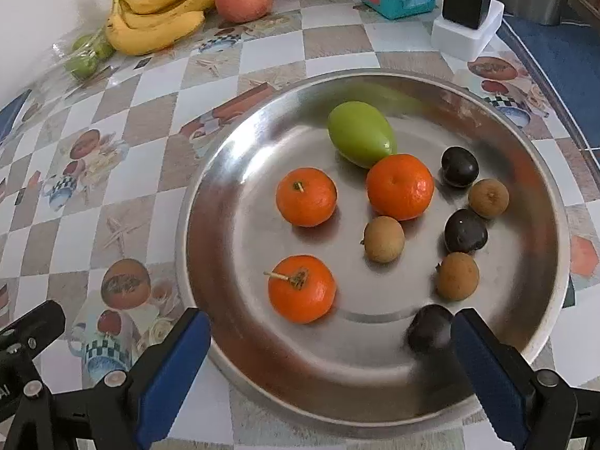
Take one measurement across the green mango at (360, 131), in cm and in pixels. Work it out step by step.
Real size ≈ 3.8 cm
Edge pixels: (335, 147), (385, 117)
Size in pixels = √((385 - 335)² + (147 - 117)²) = 58 px
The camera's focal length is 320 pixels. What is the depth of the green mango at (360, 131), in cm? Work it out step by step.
Depth = focal length · real size / size in pixels = 320 · 3.8 / 58 = 21.0 cm
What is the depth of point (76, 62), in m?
0.321
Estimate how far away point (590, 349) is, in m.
0.146
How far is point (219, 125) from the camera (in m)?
0.258
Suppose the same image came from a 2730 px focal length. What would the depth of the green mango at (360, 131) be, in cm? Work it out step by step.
Depth = focal length · real size / size in pixels = 2730 · 3.8 / 58 = 178.9 cm
